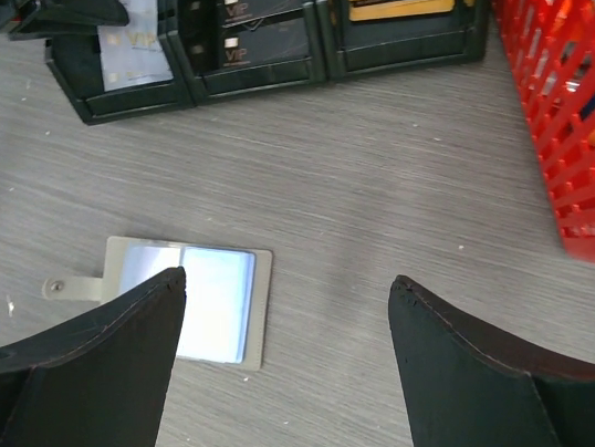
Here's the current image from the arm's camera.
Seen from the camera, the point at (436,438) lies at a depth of 99 mm.
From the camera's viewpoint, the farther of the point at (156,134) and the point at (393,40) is the point at (156,134).
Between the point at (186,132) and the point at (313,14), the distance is 167 mm.
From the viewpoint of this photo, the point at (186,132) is 419 mm away.
